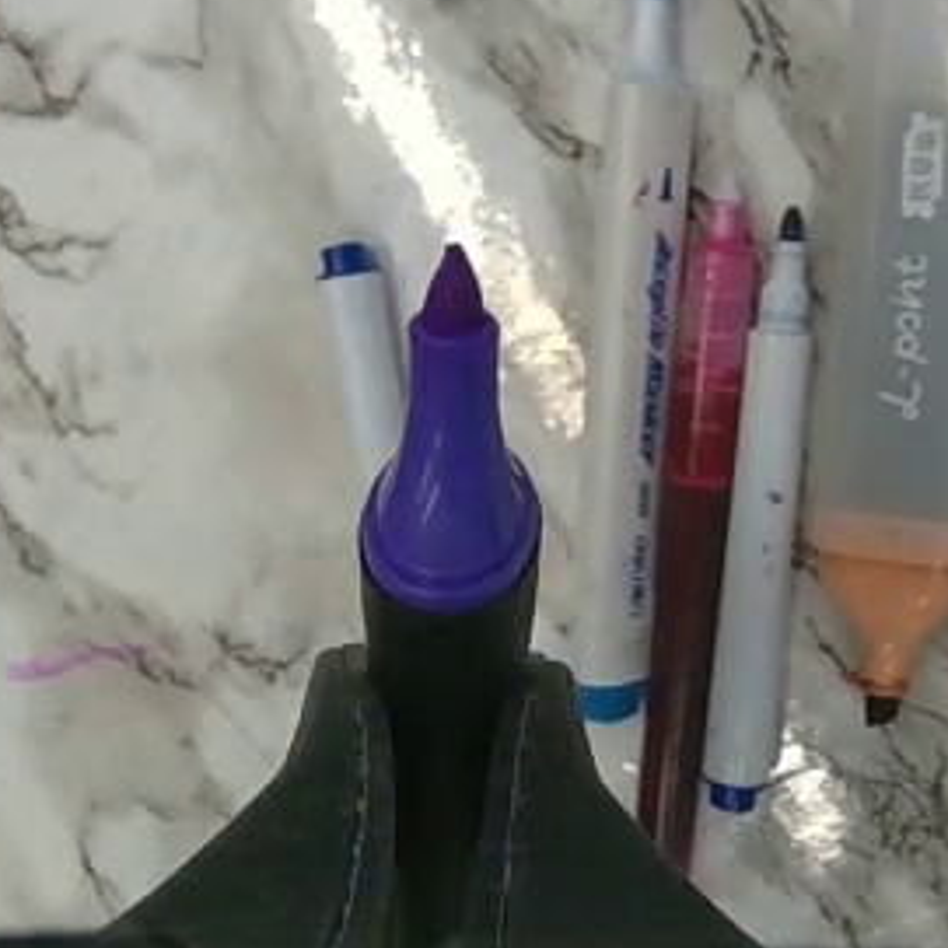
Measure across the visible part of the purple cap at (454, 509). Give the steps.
True size ≈ 2.5 cm
Edges: (430, 611), (499, 329)
Size in the image = √((499 - 430)² + (611 - 329)²) = 290 px
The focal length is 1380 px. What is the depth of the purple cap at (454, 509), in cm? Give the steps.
Depth = focal length · true size / size in the image = 1380 · 2.5 / 290 = 11.9 cm
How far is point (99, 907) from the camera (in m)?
0.262
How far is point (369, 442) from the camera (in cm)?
21.7
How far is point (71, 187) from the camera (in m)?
0.236
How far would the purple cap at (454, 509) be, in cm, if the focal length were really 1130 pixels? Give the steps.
Depth = focal length · true size / size in the image = 1130 · 2.5 / 290 = 9.7 cm
